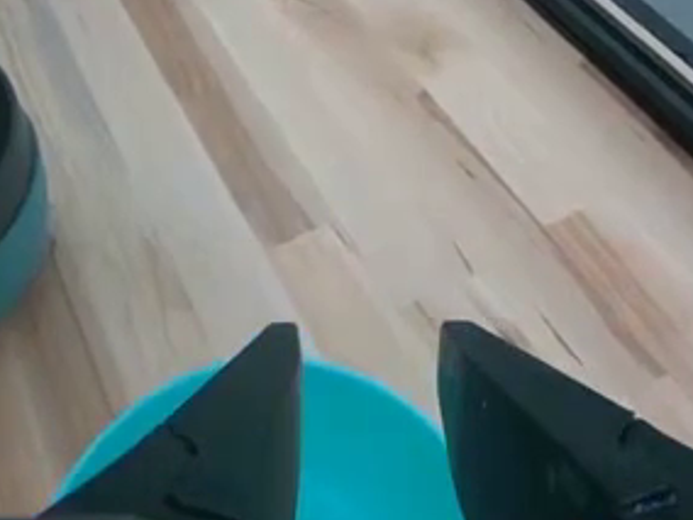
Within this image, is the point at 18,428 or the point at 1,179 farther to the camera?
the point at 18,428

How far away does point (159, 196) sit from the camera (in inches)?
16.85

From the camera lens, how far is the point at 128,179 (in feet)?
1.427

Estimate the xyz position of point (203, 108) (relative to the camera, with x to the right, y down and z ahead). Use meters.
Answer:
(-0.086, -0.090, 0.464)

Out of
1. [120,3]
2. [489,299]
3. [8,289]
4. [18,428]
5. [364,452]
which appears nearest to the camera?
[364,452]

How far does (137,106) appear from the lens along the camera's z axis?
46.5cm

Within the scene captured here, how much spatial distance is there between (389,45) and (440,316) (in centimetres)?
19.0

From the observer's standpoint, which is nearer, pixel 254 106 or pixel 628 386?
pixel 628 386

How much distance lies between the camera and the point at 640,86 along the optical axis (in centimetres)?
45.2

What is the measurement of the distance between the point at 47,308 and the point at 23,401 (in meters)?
0.050

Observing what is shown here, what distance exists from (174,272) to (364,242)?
0.324 ft

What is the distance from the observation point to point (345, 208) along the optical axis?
1.382ft

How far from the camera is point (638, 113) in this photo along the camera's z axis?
453 millimetres

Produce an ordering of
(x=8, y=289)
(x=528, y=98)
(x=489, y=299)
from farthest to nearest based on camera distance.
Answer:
(x=528, y=98) > (x=489, y=299) > (x=8, y=289)

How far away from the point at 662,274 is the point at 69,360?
0.290 metres

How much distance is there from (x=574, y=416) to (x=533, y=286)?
0.322 m

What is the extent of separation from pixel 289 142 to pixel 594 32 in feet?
0.637

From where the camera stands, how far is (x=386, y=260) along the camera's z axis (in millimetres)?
404

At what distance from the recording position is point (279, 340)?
3.78 inches

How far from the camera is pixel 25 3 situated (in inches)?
20.51

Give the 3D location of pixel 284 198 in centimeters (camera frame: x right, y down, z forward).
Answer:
(-3.4, -3.3, 42.6)

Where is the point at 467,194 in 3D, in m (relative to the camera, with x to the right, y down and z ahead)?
(0.063, -0.035, 0.425)

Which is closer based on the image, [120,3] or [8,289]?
[8,289]
